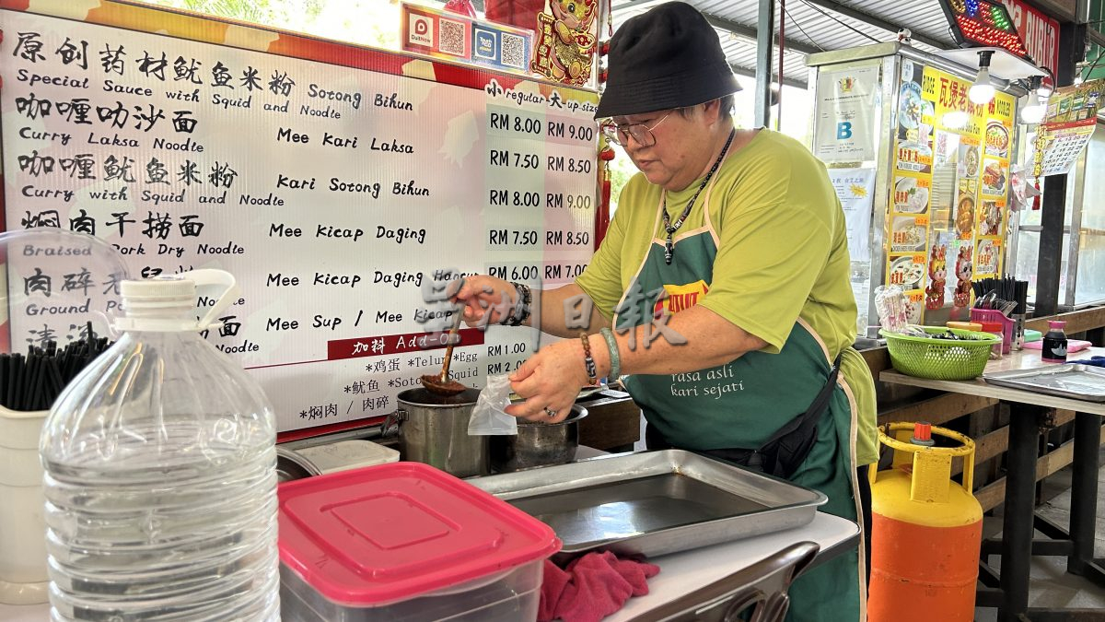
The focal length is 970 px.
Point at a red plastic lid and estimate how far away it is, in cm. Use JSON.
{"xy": [401, 533], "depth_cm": 94.6}
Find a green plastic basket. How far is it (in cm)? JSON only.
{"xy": [940, 354], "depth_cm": 246.8}
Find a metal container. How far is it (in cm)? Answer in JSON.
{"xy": [654, 502], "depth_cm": 132.8}
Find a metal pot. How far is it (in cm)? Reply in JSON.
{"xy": [440, 432], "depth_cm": 135.0}
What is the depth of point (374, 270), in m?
1.517
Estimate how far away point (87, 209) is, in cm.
125.3
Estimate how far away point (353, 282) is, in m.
1.495
